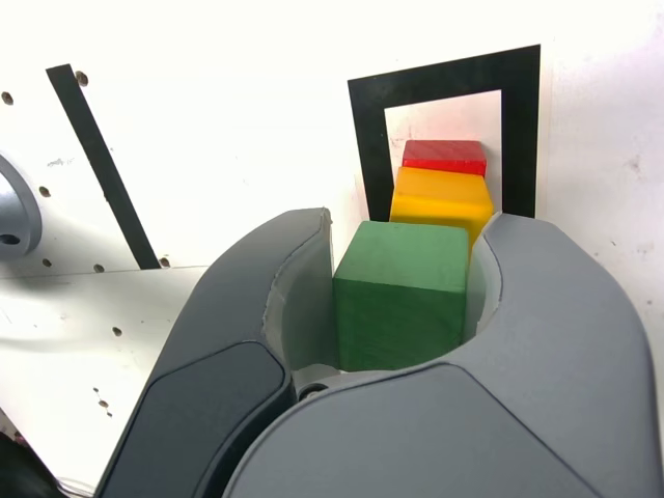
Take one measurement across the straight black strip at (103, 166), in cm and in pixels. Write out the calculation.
True span ≈ 14.9 cm
Edges: (56, 66), (151, 268)
Span in the image = √((151 - 56)² + (268 - 66)²) = 223 px
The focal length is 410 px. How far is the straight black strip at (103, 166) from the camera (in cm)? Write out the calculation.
Depth = focal length × true span / span in the image = 410 × 14.9 / 223 = 27.4 cm
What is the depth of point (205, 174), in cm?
26.9
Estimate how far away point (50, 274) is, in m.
0.346
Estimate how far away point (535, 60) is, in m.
0.200
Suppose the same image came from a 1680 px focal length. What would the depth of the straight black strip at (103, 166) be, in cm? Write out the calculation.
Depth = focal length × true span / span in the image = 1680 × 14.9 / 223 = 112.3 cm
